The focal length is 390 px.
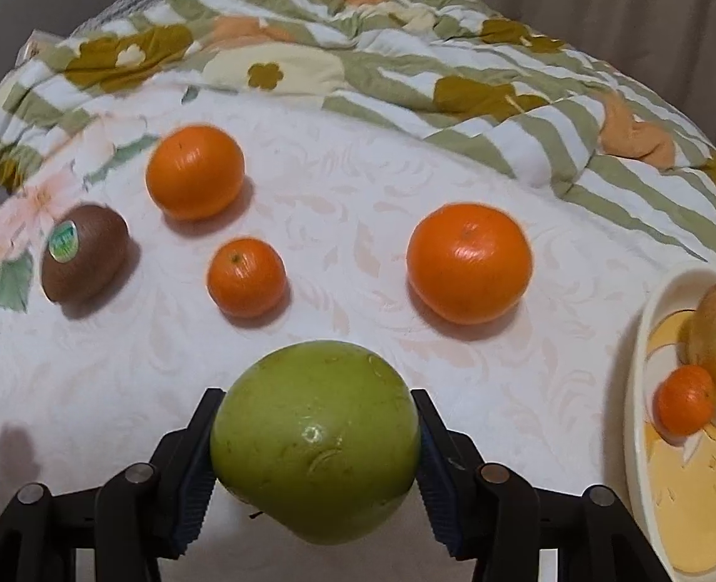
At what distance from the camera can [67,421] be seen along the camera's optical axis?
0.147 meters

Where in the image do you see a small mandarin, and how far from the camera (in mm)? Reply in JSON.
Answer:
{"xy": [246, 277], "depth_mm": 161}

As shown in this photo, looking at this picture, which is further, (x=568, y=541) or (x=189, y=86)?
(x=189, y=86)

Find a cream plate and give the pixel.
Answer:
(644, 501)

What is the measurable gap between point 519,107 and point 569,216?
17.31 inches

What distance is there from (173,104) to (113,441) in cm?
28.6

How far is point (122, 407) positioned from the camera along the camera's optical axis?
154mm

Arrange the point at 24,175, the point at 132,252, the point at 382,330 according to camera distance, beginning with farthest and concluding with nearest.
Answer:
the point at 24,175
the point at 132,252
the point at 382,330

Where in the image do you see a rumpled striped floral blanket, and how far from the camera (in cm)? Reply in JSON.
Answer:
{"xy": [374, 57], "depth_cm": 66.1}

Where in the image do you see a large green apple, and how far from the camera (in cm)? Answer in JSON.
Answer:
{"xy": [315, 448], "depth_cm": 7.4}

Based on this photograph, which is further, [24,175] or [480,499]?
[24,175]

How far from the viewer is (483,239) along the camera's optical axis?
6.11 inches

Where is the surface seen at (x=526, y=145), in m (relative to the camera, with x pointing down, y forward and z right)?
(-0.188, 0.443, 0.223)

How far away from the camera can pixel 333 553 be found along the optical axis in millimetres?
127

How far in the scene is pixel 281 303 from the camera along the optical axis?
0.610ft

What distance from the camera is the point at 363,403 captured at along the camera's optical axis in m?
0.081

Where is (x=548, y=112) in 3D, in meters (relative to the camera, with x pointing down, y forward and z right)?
(-0.280, 0.508, 0.307)

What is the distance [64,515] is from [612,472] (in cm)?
21.1

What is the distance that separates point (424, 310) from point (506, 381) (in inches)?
2.07

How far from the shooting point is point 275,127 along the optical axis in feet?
0.859

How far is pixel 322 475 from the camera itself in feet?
0.238

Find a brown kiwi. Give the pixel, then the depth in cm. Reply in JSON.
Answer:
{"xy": [85, 263], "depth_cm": 16.3}
